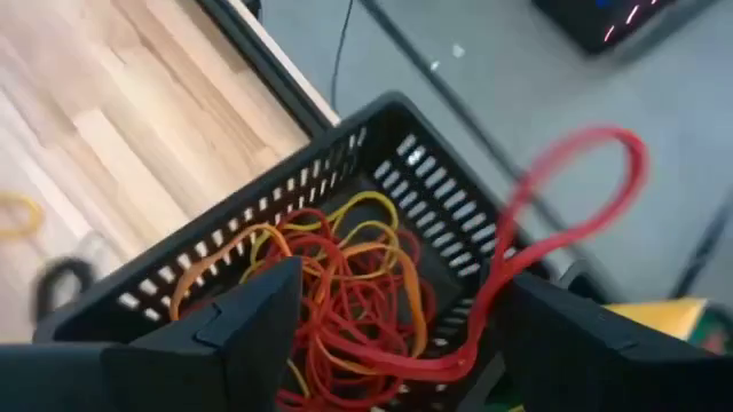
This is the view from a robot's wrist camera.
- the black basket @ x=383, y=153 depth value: 0.188 m.
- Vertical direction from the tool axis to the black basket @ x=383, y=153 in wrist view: Up.
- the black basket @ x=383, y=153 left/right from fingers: 0.001 m to the left.
